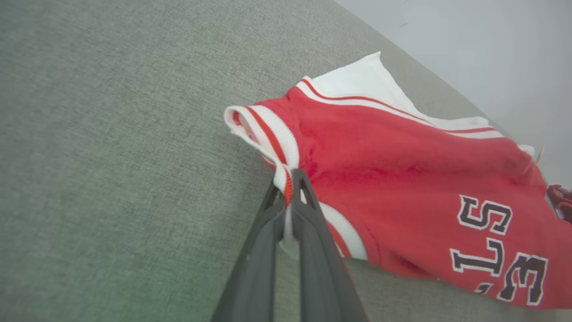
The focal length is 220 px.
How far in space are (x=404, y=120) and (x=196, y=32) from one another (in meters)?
0.154

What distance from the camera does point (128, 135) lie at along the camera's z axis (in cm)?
10.5

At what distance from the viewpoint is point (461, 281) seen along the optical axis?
135mm

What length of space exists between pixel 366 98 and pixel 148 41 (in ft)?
0.484

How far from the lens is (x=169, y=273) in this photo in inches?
3.73

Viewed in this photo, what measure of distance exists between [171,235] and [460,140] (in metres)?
0.194

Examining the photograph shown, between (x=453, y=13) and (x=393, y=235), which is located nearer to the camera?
(x=393, y=235)

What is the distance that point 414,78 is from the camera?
0.914ft

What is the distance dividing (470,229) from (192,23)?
0.791 feet

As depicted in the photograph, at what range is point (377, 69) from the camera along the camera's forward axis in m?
0.221

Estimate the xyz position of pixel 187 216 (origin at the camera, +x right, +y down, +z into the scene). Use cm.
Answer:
(-4.8, 2.2, 10.4)

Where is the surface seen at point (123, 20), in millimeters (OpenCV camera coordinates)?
(-99, -92, 125)

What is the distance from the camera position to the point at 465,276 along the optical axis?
0.135 m

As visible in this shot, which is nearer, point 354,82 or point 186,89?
point 186,89

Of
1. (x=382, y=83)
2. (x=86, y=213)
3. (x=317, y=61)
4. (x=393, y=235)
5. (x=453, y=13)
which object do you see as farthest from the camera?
(x=453, y=13)

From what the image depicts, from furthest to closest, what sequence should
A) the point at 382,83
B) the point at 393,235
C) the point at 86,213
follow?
the point at 382,83, the point at 393,235, the point at 86,213

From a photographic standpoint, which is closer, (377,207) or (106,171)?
(106,171)

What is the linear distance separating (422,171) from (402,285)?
0.257ft

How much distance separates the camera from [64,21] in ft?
0.360

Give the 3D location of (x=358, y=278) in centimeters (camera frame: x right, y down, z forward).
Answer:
(4.4, 6.7, 13.1)

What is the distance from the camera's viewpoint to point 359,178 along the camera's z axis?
0.435 ft

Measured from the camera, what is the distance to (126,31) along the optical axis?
0.123 meters

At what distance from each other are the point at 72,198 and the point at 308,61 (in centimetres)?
17.8
